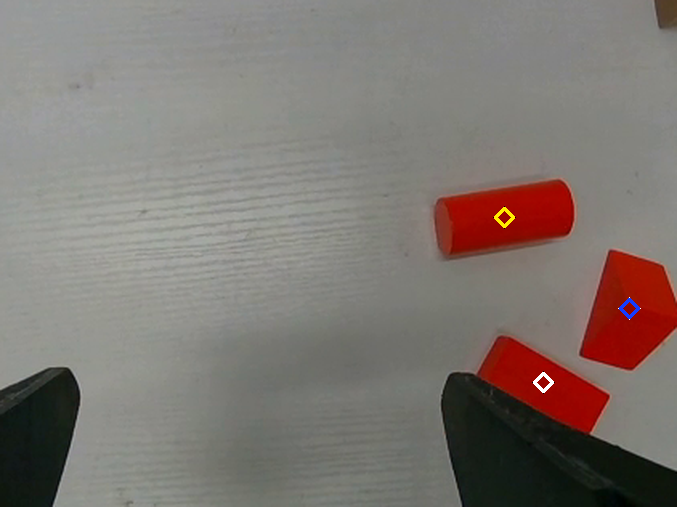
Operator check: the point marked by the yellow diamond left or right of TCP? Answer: Right.
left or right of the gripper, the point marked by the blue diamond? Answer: Right.
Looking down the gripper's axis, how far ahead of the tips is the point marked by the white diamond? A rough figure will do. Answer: 6 cm.
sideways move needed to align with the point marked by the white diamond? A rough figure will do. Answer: Right by 11 cm.
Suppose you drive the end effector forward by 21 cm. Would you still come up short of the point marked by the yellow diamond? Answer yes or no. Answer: No.
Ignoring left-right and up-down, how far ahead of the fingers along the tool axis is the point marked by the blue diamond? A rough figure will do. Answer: 8 cm.
